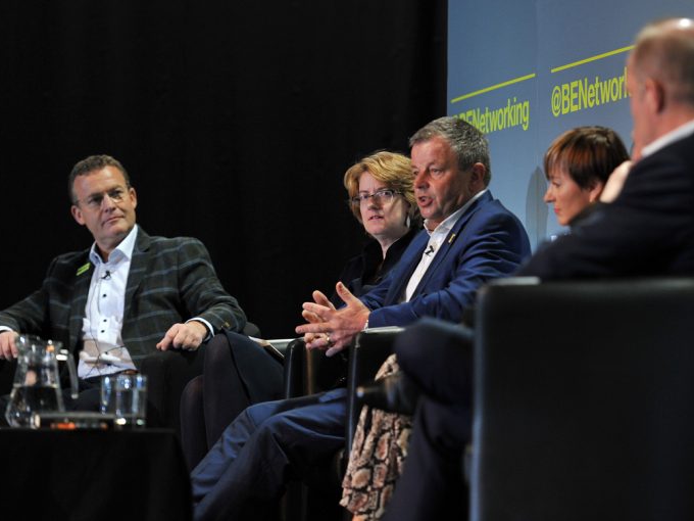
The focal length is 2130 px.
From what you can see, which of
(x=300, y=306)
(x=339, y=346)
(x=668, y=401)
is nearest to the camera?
(x=668, y=401)

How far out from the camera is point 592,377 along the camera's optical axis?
3.49m

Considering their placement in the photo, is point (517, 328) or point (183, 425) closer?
point (517, 328)

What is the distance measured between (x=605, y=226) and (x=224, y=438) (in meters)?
3.32

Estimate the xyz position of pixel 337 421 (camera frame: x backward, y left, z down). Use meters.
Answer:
(-6.42, 0.03, 0.48)

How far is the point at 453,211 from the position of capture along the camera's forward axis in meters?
7.34

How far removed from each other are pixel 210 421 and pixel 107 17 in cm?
392

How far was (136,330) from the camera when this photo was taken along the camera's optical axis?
8760 mm

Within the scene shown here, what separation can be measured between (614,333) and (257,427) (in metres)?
3.17

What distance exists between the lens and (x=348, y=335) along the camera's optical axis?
6.91 metres

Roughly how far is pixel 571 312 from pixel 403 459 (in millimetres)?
1612

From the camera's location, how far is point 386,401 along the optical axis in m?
4.37

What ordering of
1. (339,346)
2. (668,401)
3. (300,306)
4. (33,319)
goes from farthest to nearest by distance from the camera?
1. (300,306)
2. (33,319)
3. (339,346)
4. (668,401)

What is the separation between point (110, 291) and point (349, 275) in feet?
3.35

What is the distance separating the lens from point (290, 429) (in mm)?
6266

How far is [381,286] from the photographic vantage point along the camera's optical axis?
26.4ft

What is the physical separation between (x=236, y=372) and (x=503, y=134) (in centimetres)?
274

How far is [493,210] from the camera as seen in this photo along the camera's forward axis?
22.9 feet

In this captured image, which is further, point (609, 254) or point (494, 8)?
point (494, 8)

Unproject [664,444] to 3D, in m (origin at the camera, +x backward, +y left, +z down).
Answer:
(-3.44, -0.51, 0.30)

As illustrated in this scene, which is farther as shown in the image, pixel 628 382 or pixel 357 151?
pixel 357 151

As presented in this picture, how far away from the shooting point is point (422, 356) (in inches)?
157

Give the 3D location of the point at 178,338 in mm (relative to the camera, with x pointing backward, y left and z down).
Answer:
(-7736, 613, 283)
